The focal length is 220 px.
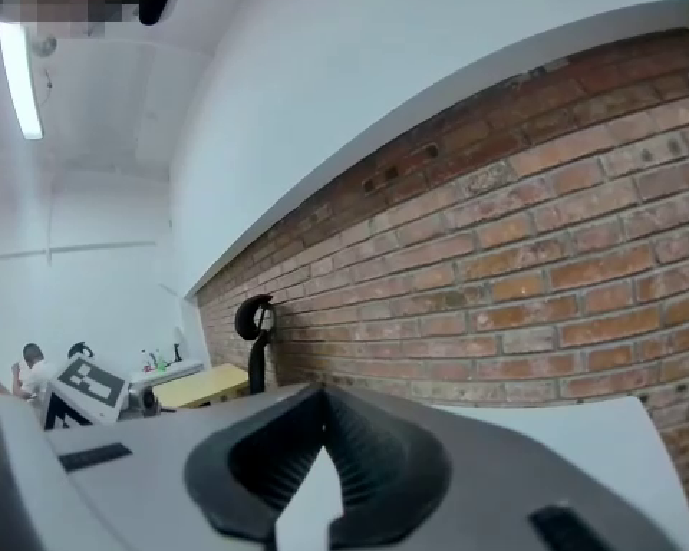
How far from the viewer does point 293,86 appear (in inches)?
20.91

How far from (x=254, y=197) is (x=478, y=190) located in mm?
680

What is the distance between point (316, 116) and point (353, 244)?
36.3 cm

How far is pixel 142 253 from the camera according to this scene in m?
1.749

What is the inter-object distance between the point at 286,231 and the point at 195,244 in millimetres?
918

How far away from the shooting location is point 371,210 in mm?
579

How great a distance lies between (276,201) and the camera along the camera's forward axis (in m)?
0.629

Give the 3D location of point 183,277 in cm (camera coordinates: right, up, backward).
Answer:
(-148.2, -1.4, -171.4)

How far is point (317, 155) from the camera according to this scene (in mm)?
498

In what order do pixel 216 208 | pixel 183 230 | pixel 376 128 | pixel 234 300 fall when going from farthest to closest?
1. pixel 183 230
2. pixel 234 300
3. pixel 216 208
4. pixel 376 128

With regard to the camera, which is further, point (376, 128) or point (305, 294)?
point (305, 294)

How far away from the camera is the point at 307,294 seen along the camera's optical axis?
30.91 inches

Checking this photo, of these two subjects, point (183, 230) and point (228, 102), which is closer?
point (228, 102)

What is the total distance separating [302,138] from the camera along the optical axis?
528mm

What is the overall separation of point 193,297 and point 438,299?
234.5 cm

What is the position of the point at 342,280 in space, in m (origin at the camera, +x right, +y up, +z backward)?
(-0.007, -0.016, -0.670)

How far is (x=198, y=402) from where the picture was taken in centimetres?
84.7

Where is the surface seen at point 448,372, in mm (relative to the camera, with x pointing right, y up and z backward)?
(253, -233, -473)

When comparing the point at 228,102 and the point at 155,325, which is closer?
the point at 228,102

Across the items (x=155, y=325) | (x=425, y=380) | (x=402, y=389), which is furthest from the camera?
(x=155, y=325)

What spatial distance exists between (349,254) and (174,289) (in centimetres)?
222.2

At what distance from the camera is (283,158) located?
586 mm

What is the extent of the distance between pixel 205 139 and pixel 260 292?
1.021m
